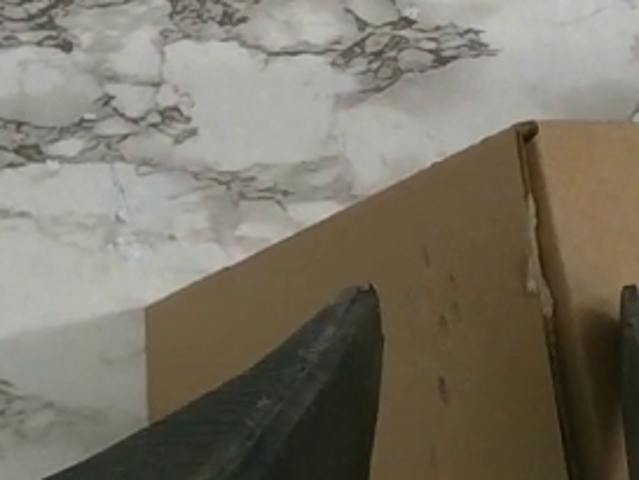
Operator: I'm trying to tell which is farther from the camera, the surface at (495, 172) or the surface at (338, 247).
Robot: the surface at (338, 247)
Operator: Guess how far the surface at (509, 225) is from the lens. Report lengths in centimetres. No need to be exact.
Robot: 15 cm
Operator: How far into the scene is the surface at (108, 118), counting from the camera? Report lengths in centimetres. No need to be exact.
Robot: 31 cm
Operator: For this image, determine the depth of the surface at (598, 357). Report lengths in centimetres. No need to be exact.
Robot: 14 cm
